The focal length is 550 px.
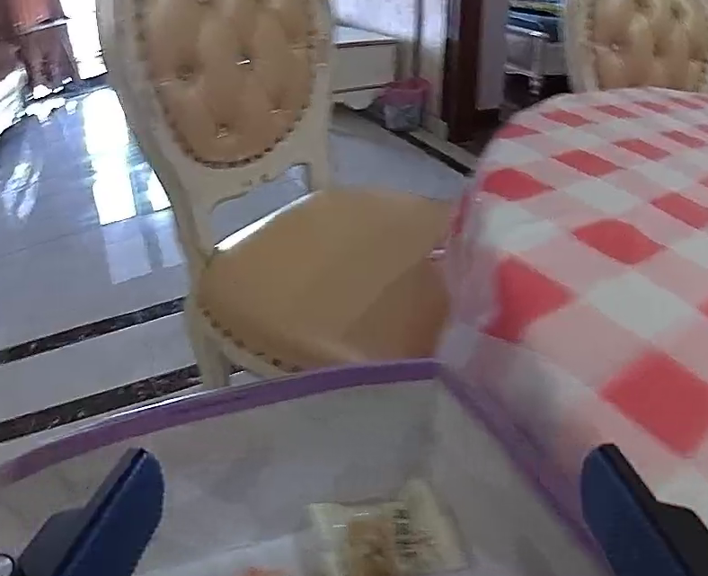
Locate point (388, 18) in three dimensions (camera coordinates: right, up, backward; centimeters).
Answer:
(19.5, 161.0, -302.8)

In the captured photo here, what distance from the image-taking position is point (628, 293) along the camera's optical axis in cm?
30.9

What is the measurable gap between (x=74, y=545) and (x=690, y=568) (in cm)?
9.7

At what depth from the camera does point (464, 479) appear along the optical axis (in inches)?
11.43

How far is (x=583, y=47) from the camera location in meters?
1.163

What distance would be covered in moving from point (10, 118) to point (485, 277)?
3.906 meters

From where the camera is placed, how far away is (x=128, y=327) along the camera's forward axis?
156.2cm

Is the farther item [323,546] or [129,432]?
[323,546]

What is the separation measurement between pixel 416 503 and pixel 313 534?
0.066 meters

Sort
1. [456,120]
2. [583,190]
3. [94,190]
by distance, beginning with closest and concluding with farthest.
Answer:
[583,190]
[94,190]
[456,120]

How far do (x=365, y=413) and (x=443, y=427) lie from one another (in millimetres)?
44

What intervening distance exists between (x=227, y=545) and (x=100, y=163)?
2.923m

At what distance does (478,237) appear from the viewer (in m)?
0.382

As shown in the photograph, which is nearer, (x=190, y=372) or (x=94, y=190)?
(x=190, y=372)

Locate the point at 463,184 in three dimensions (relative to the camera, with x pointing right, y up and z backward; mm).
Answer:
(477, 456, -2375)

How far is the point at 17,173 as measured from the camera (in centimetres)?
273.5

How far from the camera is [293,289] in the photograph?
0.830m

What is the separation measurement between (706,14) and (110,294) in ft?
6.582

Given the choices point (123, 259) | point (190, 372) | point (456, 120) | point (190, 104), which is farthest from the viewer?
point (456, 120)

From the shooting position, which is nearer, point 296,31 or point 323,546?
point 323,546

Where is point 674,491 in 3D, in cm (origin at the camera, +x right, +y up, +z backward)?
(13.2, -8.4, -19.0)

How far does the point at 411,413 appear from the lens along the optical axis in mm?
299

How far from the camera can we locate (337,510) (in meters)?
0.315
